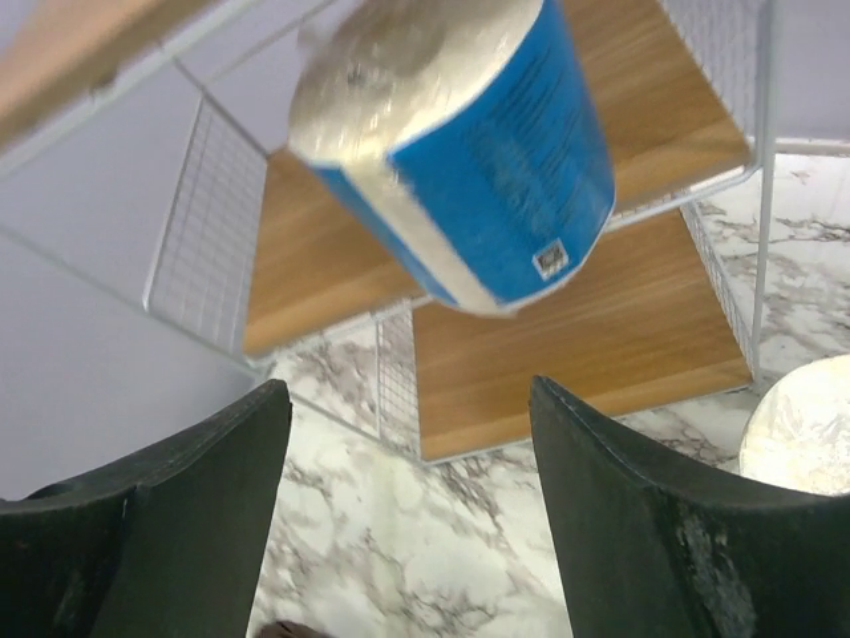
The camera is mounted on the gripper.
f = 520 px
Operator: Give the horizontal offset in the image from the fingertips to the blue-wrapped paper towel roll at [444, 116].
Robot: The lateral offset of the blue-wrapped paper towel roll at [444, 116] from the gripper fingertips is 1.1 centimetres to the right.
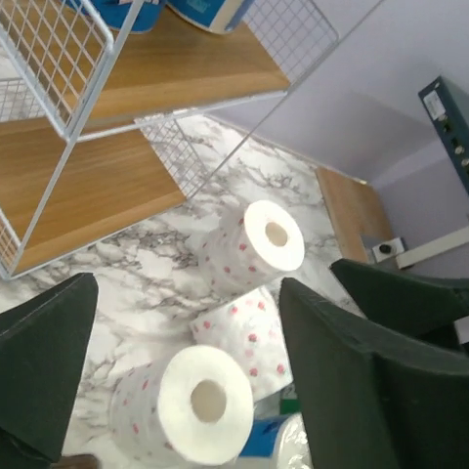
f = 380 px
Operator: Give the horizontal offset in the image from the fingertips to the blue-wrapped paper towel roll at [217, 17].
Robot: The lateral offset of the blue-wrapped paper towel roll at [217, 17] from the gripper fingertips is 2.6 centimetres to the right.
